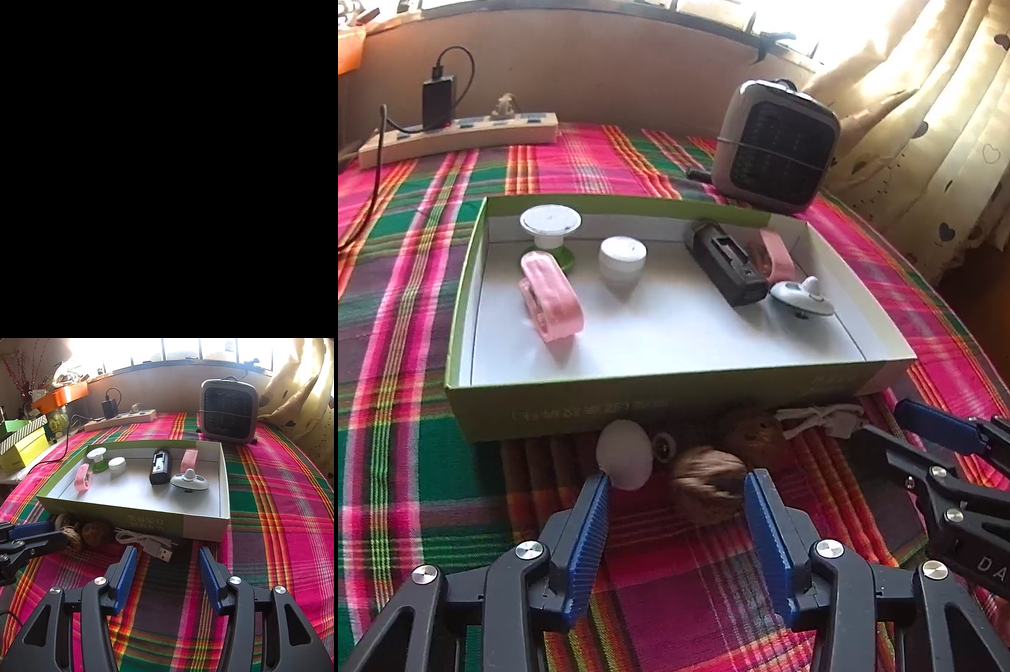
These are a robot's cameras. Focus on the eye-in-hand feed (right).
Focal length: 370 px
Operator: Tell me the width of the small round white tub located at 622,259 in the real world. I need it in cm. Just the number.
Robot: 2.6
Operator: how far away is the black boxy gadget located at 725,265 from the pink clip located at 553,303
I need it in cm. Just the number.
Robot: 11.3
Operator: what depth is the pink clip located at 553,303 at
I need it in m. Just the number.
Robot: 0.153
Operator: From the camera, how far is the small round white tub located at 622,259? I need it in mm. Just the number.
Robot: 191
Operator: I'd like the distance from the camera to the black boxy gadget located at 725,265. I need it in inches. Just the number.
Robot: 8.6
